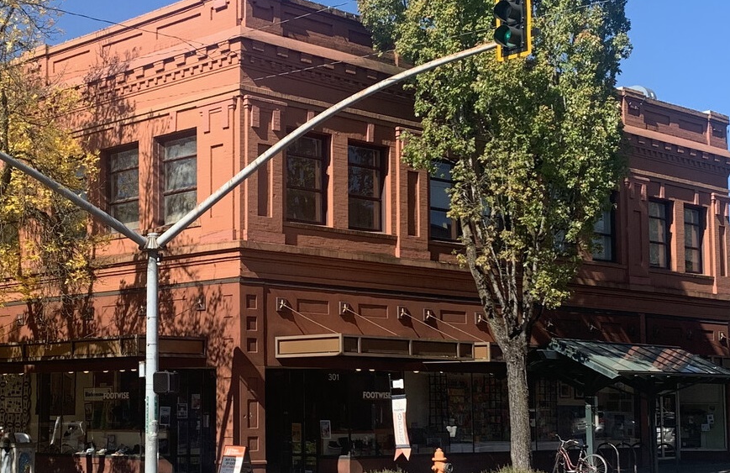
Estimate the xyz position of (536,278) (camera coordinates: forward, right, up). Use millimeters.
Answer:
(28884, 3692, -903)

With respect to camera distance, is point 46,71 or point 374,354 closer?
point 374,354

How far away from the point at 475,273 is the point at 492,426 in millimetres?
6598

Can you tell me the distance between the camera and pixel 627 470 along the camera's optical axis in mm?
38093

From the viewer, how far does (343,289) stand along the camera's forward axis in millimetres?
30987

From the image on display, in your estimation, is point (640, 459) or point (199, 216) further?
point (640, 459)

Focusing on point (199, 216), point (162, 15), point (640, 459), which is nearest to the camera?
point (199, 216)

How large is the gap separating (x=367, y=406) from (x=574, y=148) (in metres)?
8.22

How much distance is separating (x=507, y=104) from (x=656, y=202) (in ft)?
49.9

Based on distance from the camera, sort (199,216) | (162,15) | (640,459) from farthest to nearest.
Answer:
(640,459) > (162,15) > (199,216)

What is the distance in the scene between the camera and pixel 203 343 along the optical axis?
29060mm

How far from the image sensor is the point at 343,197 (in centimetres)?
3127

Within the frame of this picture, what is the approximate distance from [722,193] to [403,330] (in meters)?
16.9

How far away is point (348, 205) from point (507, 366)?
5.42 meters

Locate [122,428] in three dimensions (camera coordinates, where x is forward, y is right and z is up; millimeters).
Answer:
(30918, -5860, -4634)

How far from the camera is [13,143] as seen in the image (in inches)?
1063

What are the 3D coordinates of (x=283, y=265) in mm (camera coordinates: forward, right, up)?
(29528, -1871, -650)

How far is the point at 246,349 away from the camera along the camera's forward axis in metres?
28.5

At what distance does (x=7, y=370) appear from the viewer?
33839 mm

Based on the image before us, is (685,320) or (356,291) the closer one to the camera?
(356,291)

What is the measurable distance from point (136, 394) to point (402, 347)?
6.51 meters

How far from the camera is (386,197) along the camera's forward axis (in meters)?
32.7

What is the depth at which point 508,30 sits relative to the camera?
17962 mm
